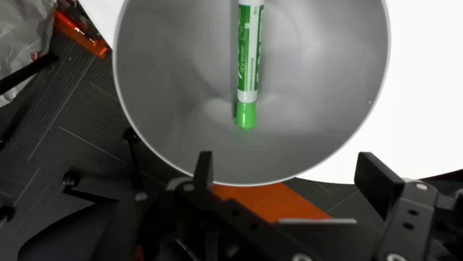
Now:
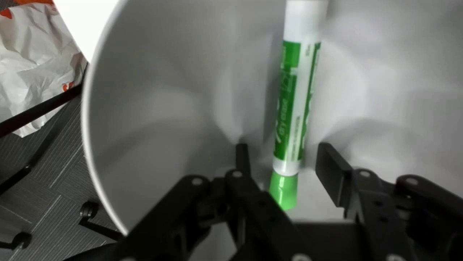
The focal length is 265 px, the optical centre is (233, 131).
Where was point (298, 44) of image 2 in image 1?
[249, 6]
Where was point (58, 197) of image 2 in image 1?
[38, 169]
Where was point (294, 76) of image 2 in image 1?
[247, 29]
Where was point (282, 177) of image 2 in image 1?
[244, 103]
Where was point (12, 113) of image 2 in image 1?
out of view
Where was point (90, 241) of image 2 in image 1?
[77, 207]
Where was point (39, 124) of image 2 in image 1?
[11, 96]
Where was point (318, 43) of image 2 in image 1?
[262, 5]
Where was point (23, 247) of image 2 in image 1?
[7, 220]
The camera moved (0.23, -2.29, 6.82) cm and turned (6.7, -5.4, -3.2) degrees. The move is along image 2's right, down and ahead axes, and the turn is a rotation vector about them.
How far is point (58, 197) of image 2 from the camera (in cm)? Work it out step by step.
In image 1: (38, 169)
Lens distortion: small
Without the rotation = (38, 169) rotated by (-6.7, 5.4, 3.2) degrees = (68, 188)
Shift in x = 68 - 58 = 10 px
Pixels from centre = 68 - 233 = -165 px
Depth = (focal length * move right - pixels from centre * move ahead) / shift = (265 * 0.23 - (-165) * 6.82) / 10 = (60.95 - (-1125.3)) / 10 = 1186.25 / 10 = 118.6 cm
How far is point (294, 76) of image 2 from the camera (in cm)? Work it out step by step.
In image 1: (247, 29)
Lens distortion: small
Without the rotation = (247, 29) rotated by (-6.7, 5.4, 3.2) degrees = (276, 64)
Shift in x = 276 - 294 = -18 px
Pixels from centre = 276 - 233 = 43 px
Depth = (focal length * move right - pixels from centre * move ahead) / shift = (265 * 0.23 - 43 * 6.82) / (-18) = (60.95 - 293.26) / (-18) = -232.31 / (-18) = 12.9 cm
